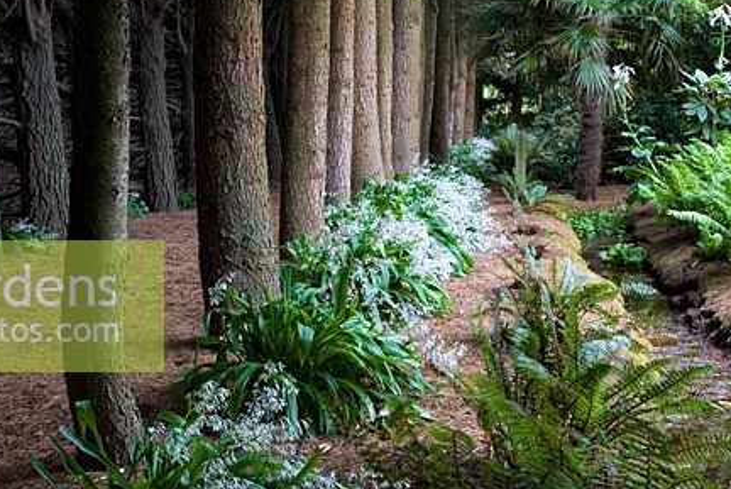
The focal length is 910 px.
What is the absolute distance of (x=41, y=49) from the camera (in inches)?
338

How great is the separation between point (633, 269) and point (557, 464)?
330 inches

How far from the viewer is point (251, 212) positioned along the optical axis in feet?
15.6

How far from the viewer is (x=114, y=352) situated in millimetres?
3559

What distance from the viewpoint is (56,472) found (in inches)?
144

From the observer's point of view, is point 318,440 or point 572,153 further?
point 572,153

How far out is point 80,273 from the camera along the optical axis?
3500 mm

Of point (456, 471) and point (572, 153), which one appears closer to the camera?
point (456, 471)

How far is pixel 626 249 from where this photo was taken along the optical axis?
34.6 ft

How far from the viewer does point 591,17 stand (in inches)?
506

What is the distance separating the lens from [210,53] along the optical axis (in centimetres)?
459

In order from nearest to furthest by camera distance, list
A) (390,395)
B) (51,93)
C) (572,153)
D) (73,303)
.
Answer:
(73,303) < (390,395) < (51,93) < (572,153)

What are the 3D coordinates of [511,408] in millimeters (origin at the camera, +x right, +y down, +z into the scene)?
(389, 434, 2412)

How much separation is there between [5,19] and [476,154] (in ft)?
31.8

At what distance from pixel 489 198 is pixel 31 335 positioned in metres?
8.63

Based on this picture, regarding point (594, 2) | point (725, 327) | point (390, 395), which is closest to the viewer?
point (390, 395)

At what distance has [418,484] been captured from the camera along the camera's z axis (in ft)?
11.6

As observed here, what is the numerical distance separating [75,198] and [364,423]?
1517 millimetres

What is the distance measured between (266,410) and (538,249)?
18.7 feet

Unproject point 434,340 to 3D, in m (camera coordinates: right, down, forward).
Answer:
(0.35, 0.48, 4.56)

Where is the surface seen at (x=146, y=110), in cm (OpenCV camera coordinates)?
(-286, -176, 1219)

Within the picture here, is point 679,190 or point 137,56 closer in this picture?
point 679,190

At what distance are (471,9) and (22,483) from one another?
53.6 feet
